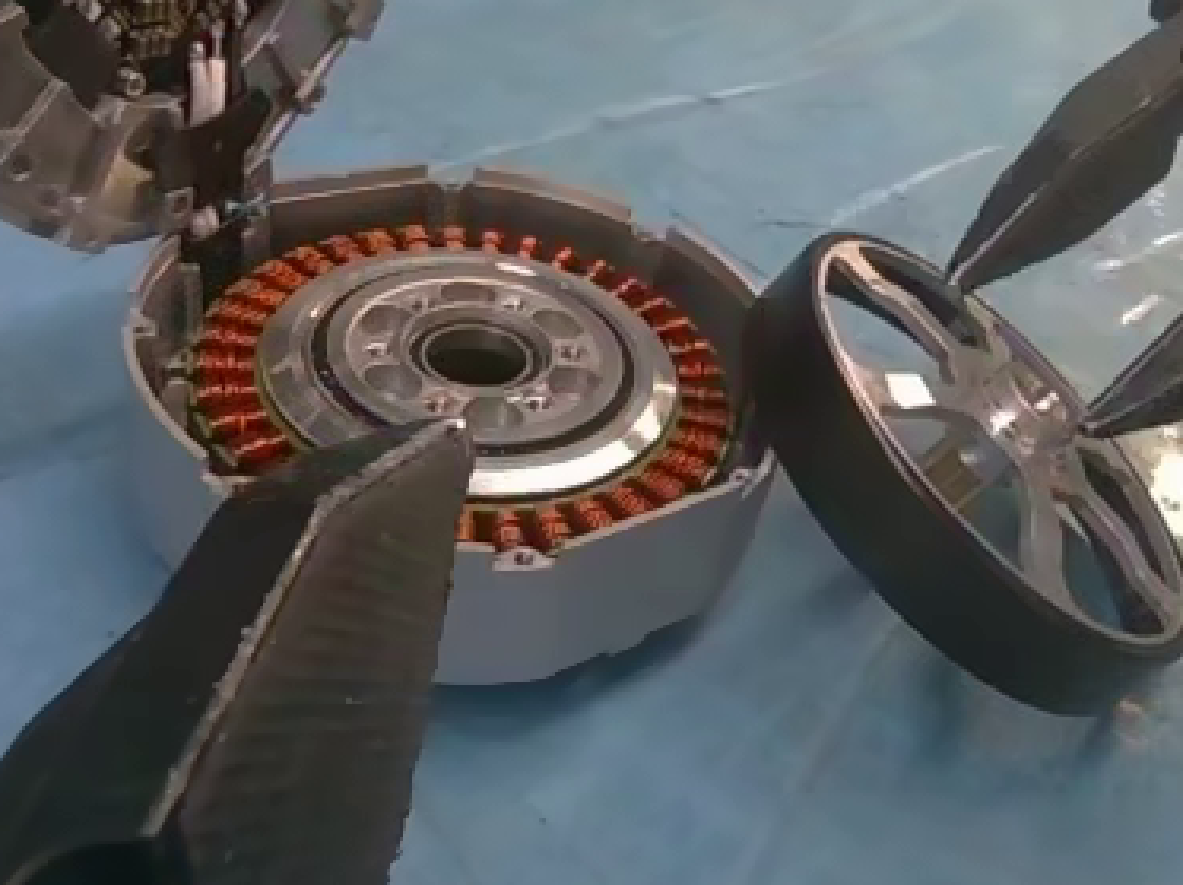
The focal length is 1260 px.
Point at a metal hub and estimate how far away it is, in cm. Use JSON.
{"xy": [509, 344], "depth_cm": 18.4}
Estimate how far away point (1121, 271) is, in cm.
32.5
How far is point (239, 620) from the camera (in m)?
0.068
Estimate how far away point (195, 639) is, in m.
0.067
